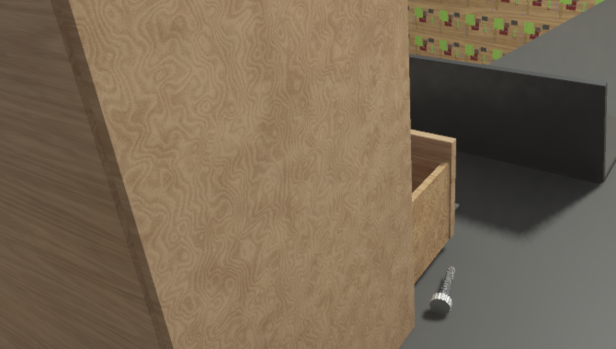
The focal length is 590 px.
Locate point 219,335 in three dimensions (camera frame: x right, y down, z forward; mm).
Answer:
(-54, 99, 370)

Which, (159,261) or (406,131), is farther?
(406,131)

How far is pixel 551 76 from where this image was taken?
28.82 inches

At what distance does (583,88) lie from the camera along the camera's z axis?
715 millimetres

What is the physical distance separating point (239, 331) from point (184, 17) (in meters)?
0.201

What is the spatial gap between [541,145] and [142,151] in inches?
27.48

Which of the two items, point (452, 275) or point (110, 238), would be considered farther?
point (452, 275)

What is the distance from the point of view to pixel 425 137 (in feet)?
2.281

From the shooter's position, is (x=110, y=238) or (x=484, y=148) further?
(x=484, y=148)

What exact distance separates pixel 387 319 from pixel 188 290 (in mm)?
292

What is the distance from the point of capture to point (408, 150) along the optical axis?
53.3 cm

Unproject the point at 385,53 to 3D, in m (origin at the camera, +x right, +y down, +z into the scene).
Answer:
(0.061, -0.094, 0.460)

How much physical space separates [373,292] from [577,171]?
47.2 centimetres

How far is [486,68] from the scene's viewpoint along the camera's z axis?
0.780 m

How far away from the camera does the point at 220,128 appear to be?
12.95 inches

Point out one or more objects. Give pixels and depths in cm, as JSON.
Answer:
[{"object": "laptop", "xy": [519, 116], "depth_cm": 82.2}, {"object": "bolt", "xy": [441, 299], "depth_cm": 64.7}]

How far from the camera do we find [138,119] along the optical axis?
0.283 meters

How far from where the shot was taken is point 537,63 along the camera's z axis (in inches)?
50.15
